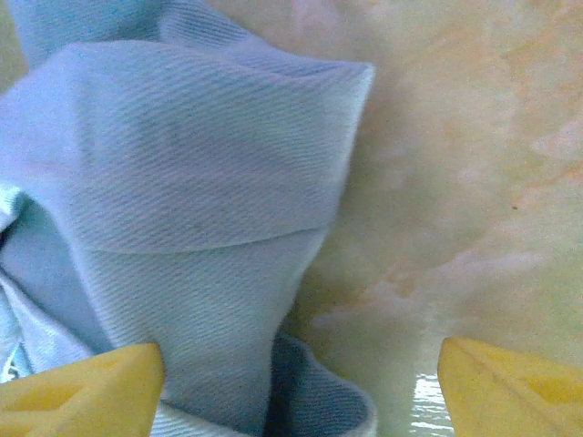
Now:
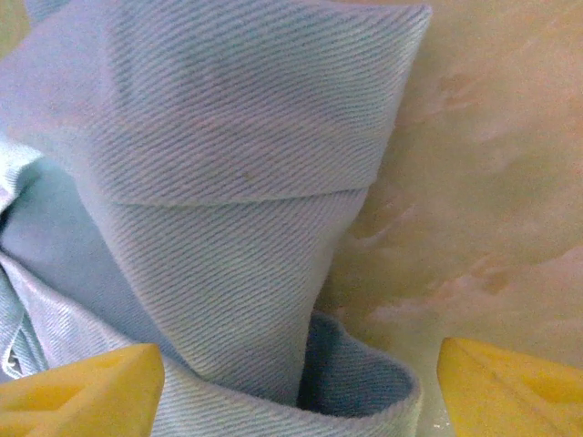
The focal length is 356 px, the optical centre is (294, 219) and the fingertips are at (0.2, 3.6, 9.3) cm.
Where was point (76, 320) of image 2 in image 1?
[62, 342]
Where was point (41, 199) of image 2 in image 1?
[34, 224]
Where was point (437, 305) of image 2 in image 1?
[361, 310]
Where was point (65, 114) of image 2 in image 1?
[39, 165]
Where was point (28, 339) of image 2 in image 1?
[27, 352]
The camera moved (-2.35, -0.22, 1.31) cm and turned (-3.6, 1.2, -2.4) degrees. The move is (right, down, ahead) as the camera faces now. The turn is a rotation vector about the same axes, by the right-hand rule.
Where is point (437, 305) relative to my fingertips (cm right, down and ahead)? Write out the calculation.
In image 1: (361, 310)
Lens distortion: small
Corrected for the turn = (361, 310) rotated by (3.6, -1.2, 2.4) degrees = (349, 289)
Shift in x = 349 − 437 = -88 px
Pixels from centre = 349 − 294 = 55 px
Depth = (focal length × move right − pixels from centre × move ahead) ÷ shift = (356 × (-2.35) − 55 × 1.31) ÷ (-88) = (-836.6 − 72.05) ÷ (-88) = -908.65 ÷ (-88) = 10.3 cm
Right of the camera = (x − centre x) × depth ÷ focal length = (437 − 294) × 10.3 ÷ 356 = 4.1 cm
Down from the camera = (y − centre y) × depth ÷ focal length = (305 − 219) × 10.3 ÷ 356 = 2.5 cm
From the fingertips = (right, down, depth) − fingertips = (4.1, 2.5, 10.3) − (0.2, 3.6, 9.3) = (3.9, -1.1, 1.0) cm
Would closing now pinch that exact spot? maybe
